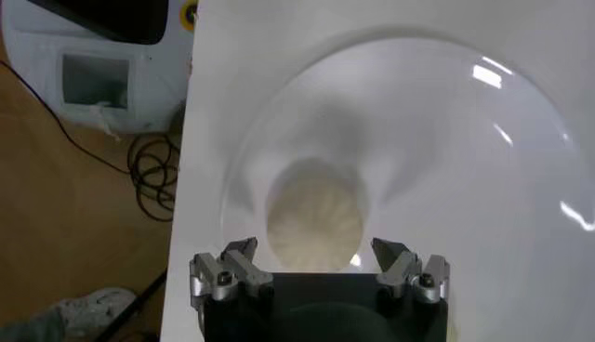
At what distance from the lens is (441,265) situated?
0.17 m

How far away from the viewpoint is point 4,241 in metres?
1.04

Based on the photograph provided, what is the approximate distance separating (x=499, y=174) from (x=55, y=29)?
101.8cm

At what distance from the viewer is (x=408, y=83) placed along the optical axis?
267 millimetres

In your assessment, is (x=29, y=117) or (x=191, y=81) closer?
(x=191, y=81)

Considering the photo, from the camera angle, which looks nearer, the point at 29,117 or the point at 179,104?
the point at 179,104

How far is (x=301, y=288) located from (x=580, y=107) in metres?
0.31

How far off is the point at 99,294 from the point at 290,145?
1.09 metres

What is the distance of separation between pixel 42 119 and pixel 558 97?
1.35 metres

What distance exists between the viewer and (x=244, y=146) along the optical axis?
25.6 cm

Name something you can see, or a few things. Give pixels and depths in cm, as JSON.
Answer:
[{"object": "baozi", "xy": [315, 217], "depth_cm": 24.2}]

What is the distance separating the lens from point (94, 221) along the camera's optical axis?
3.435 feet

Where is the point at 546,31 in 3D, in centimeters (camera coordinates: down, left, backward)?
(-13.2, -22.6, -28.2)

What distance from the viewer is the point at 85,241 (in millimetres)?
1048

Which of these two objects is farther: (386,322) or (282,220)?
(282,220)

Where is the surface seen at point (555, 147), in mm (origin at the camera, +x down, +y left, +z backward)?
(-24, -222, -267)

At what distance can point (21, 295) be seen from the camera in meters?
1.05

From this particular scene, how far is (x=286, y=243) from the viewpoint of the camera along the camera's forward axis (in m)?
0.25
